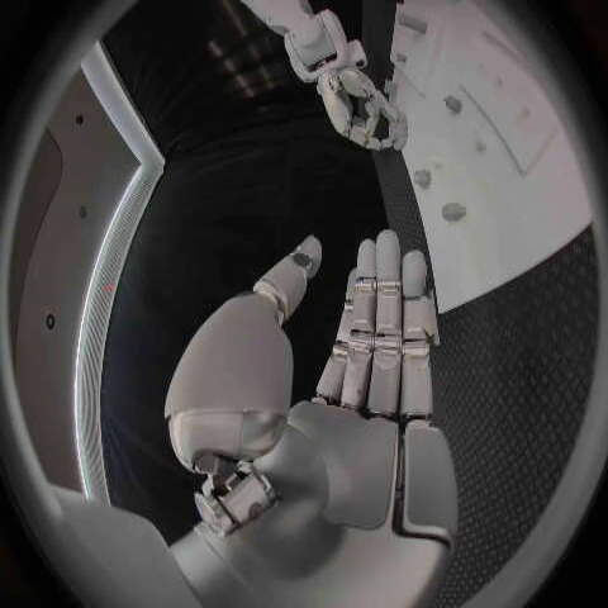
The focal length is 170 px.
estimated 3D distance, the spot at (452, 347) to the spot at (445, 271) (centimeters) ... 8.0
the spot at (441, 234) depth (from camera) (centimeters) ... 18.7
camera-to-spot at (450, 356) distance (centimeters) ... 17.3
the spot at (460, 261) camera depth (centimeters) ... 15.2
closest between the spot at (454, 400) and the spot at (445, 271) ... spot at (454, 400)
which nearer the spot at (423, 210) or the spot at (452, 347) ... spot at (452, 347)
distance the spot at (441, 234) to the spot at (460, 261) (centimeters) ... 5.1
